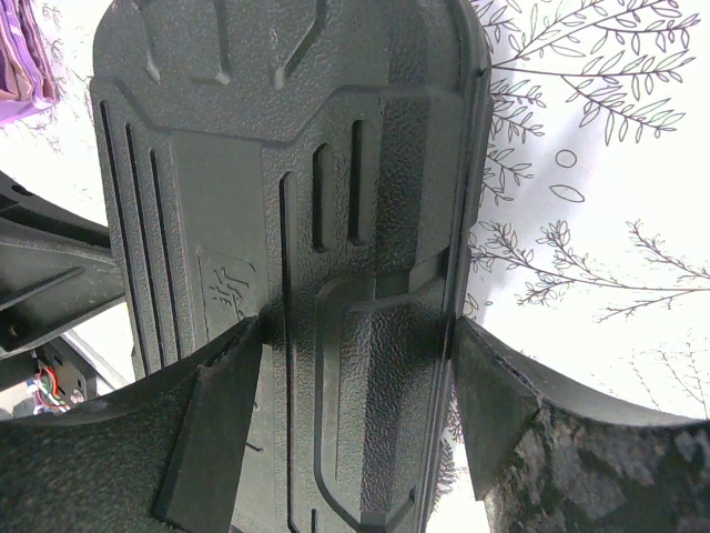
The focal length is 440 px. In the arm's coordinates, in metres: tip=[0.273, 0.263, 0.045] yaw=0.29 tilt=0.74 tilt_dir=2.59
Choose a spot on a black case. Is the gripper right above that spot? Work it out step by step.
Black case: pixel (292, 147)
Where the gripper would land: (357, 325)
Gap right in the picture ≈ -0.006 m
Gap up in the picture ≈ 0.061 m
Picture right, in the arm's axes = (cos(yaw), sin(yaw)) = (cos(0.29), sin(0.29)) = (0.958, 0.286)
Picture up, in the arm's axes = (-sin(yaw), cos(yaw)) = (-0.286, 0.958)
Move = gap right × picture right + gap up × picture up = -0.006 × (0.958, 0.286) + 0.061 × (-0.286, 0.958) = (-0.023, 0.057) m
Target = tip + move = (0.273, 0.263) + (-0.023, 0.057) = (0.250, 0.320) m
Distance to move = √((-0.023)² + 0.057²) = 0.061 m
Lined up (within 0.02 m)? 0.061 ≥ 0.02, so no
